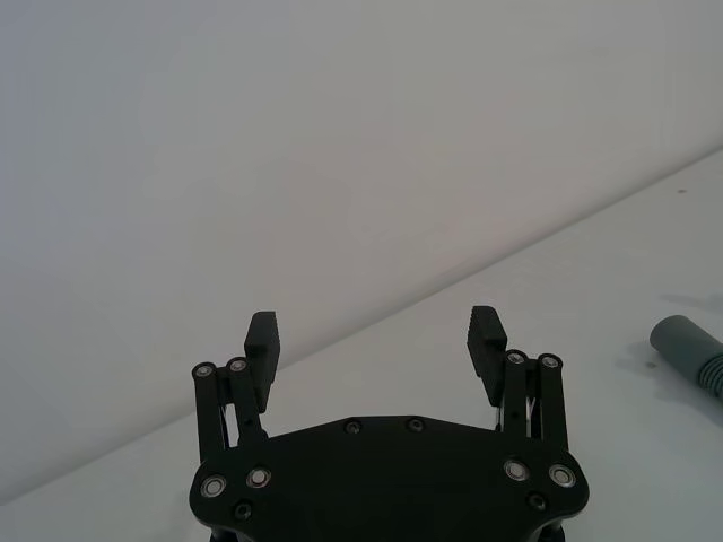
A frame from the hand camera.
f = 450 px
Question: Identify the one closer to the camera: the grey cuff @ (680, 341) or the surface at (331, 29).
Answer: It's the grey cuff @ (680, 341).

